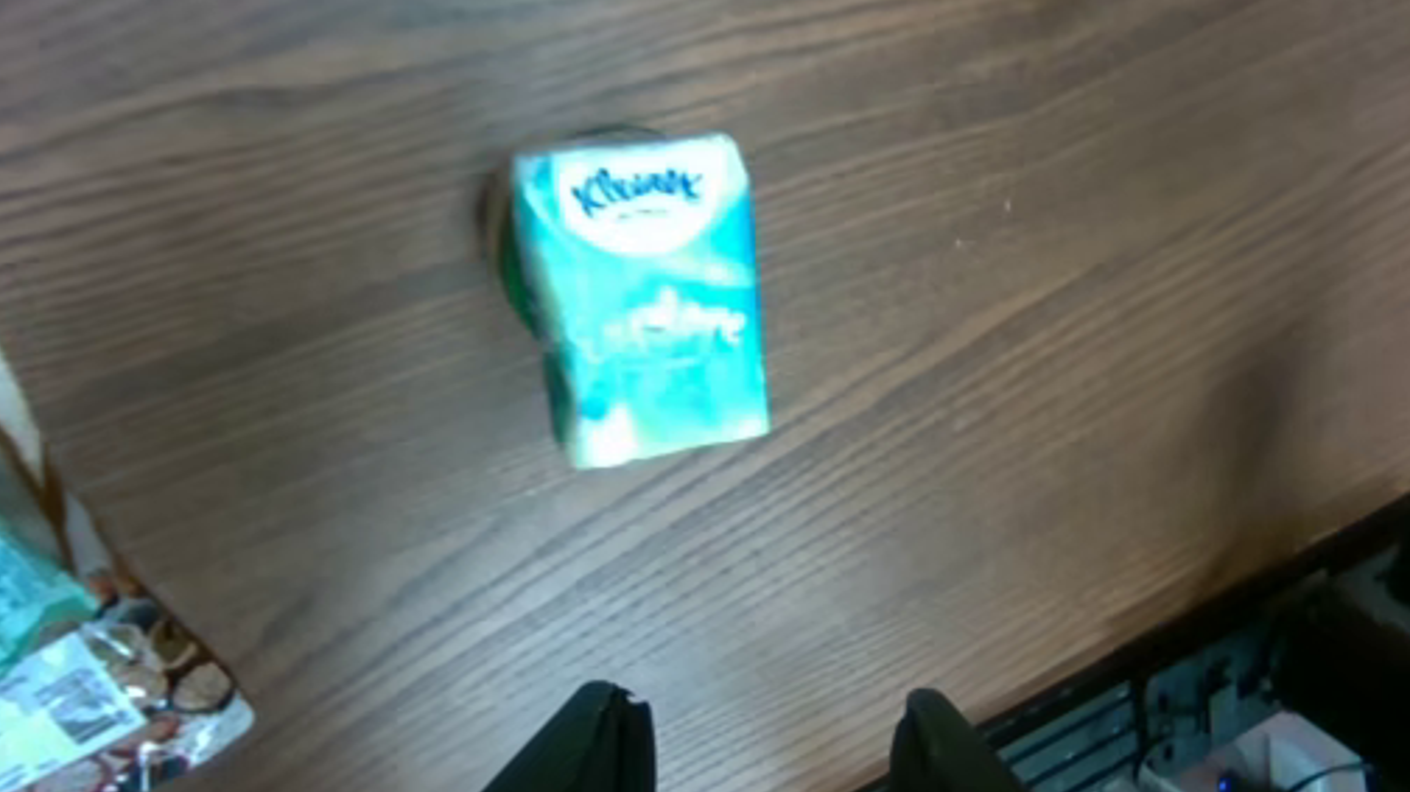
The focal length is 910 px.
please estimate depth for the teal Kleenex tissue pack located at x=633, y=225 Somewhere near 20.4 cm.
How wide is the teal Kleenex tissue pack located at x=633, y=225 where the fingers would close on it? That'd be about 5.4 cm.
